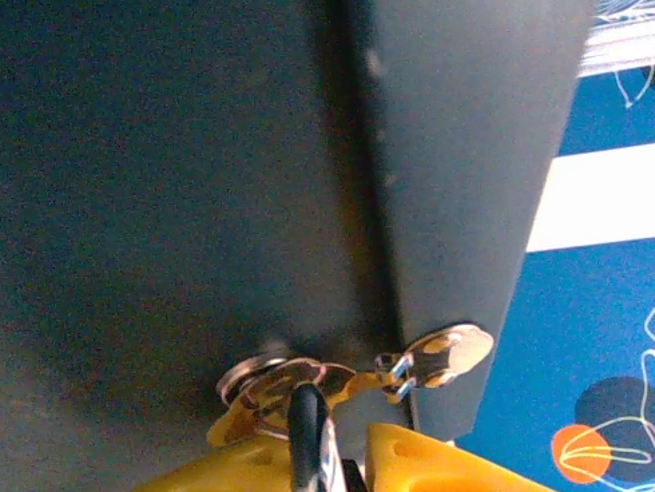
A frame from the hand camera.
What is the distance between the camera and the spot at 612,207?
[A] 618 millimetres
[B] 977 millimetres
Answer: [A] 618 millimetres
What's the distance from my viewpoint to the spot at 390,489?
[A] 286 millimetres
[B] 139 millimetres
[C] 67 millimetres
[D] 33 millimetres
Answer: [C] 67 millimetres
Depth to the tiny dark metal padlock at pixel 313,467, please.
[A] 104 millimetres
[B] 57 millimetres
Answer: [B] 57 millimetres
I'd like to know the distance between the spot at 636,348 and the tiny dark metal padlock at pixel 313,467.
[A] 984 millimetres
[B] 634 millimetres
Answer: [B] 634 millimetres
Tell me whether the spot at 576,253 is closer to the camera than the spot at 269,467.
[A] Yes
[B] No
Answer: [B] No
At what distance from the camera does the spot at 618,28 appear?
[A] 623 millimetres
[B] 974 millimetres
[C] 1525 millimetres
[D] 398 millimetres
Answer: [A] 623 millimetres
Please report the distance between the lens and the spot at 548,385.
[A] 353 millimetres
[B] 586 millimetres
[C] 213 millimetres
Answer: [B] 586 millimetres
